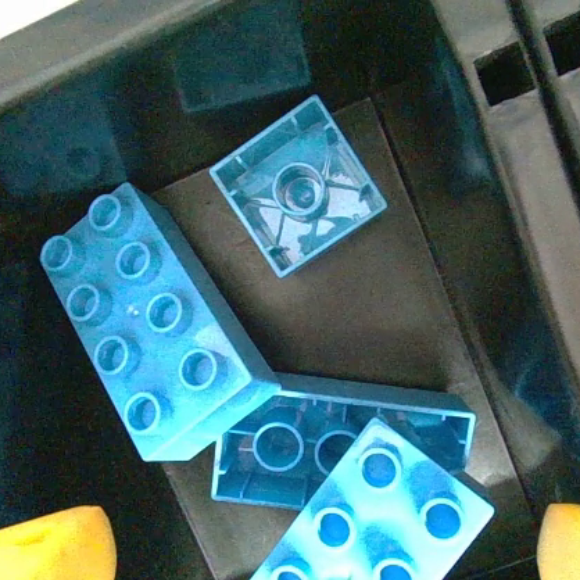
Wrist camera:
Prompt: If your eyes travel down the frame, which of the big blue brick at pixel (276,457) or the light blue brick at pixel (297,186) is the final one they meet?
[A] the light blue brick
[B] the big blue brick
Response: [B] the big blue brick

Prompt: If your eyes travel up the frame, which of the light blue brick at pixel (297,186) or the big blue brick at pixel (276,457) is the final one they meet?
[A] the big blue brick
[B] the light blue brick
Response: [B] the light blue brick

